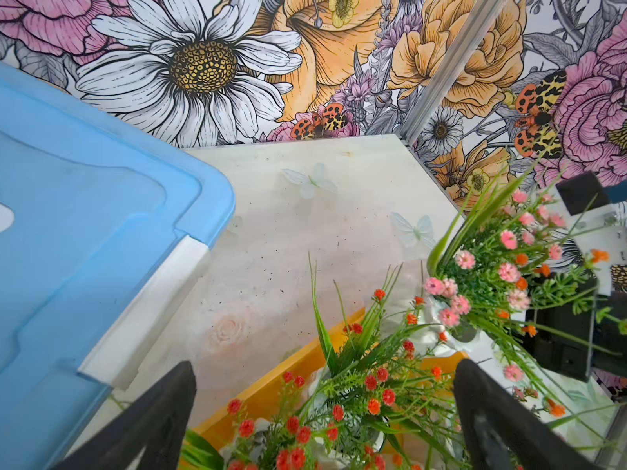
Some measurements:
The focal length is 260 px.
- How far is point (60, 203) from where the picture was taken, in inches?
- ~7.8 in
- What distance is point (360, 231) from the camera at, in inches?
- ~20.0 in
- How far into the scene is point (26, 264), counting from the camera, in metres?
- ~0.173 m
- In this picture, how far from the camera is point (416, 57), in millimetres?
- ~590 mm
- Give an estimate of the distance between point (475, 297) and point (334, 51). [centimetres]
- ~49.2 cm
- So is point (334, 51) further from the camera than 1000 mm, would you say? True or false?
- false
